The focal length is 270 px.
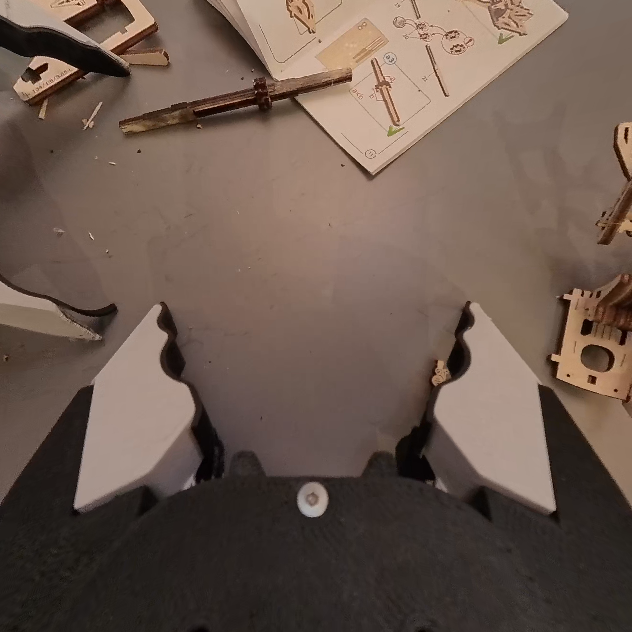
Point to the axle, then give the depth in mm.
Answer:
(236, 99), 150 mm

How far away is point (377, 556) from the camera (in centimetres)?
4.3

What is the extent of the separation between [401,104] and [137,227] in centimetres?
16.9

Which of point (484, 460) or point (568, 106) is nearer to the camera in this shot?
point (484, 460)

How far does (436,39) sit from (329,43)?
66mm

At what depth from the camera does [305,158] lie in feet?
0.51

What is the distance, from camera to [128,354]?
8.8 centimetres

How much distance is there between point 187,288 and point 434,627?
14.9 cm

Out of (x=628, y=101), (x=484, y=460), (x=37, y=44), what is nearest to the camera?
(x=484, y=460)

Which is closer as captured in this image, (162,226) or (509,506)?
(509,506)

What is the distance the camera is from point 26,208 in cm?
15.0

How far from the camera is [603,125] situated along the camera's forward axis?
15.6 centimetres

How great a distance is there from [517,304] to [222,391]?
0.16 meters

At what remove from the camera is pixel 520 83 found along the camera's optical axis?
161 millimetres

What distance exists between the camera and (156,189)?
0.500ft

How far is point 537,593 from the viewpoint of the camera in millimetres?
39

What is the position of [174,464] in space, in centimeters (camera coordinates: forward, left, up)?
(6.1, 3.3, -3.4)

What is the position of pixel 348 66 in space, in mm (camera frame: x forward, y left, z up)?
(160, -19, 150)

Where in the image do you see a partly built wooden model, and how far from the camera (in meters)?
(595,352), 0.134 meters
